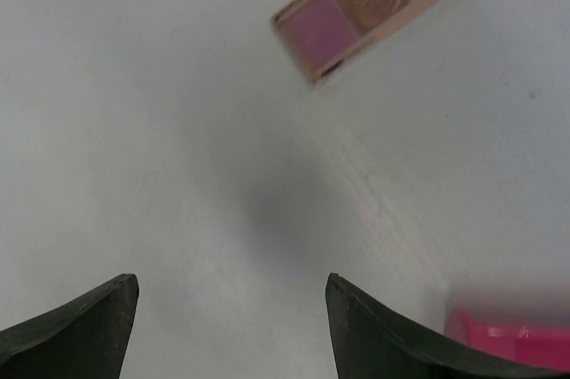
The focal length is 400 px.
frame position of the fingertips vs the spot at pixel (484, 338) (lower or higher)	higher
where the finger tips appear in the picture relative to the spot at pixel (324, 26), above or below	below
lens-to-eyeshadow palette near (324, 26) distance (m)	0.224
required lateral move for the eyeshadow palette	right
